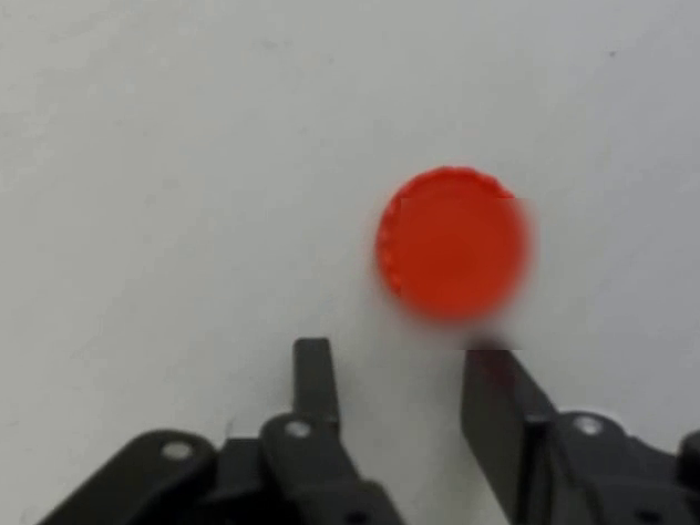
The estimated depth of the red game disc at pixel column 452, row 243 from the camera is 0.18 metres.
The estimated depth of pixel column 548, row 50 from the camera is 0.18 metres.
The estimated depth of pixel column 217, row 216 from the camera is 0.17 metres.
